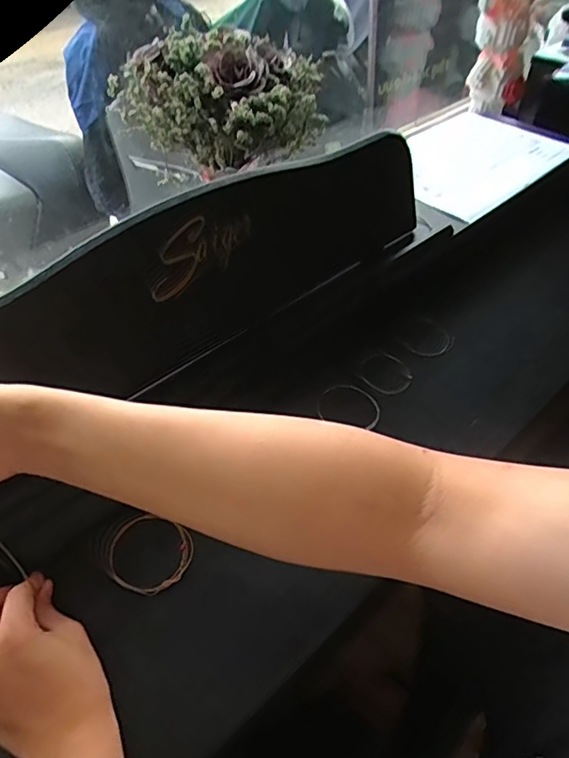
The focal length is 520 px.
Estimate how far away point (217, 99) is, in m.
0.593
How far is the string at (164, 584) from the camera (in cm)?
43.6
